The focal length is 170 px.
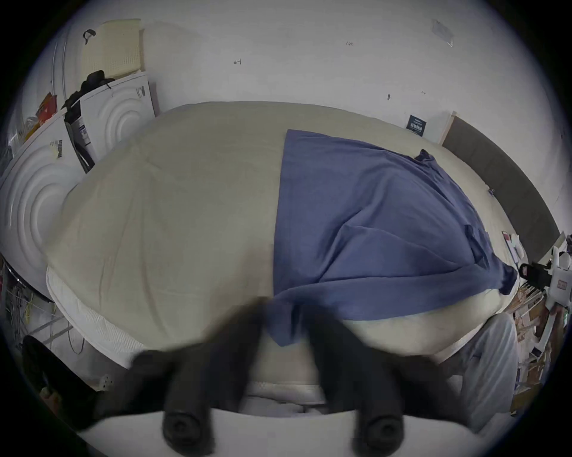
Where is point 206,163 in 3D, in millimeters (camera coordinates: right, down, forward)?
(-169, -139, 312)

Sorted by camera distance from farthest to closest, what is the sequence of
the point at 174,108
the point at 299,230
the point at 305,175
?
1. the point at 174,108
2. the point at 305,175
3. the point at 299,230

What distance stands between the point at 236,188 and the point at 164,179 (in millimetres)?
170

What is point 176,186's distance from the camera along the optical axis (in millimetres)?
266

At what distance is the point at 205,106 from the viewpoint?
28.47 inches

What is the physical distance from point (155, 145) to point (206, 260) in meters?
0.475

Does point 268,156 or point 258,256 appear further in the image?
point 268,156

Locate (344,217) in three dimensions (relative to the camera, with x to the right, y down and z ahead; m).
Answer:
(0.086, -0.017, 0.241)

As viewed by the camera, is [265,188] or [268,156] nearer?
[265,188]

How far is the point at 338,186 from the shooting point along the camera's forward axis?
0.287m

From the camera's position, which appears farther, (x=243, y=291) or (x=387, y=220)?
(x=387, y=220)

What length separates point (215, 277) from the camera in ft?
0.591

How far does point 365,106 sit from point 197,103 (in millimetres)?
1123

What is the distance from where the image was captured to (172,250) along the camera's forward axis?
0.193 meters

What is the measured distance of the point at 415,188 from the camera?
304mm

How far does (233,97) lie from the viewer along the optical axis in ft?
2.709

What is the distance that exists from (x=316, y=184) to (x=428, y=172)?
1.300 ft

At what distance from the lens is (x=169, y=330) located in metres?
0.134

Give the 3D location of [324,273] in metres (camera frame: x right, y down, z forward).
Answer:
(0.043, 0.051, 0.187)

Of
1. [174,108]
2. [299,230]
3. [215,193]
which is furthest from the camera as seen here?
[174,108]

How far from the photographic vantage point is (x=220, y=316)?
0.155 meters

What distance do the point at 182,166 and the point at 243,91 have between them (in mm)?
879

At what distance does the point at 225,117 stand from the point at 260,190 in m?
0.503
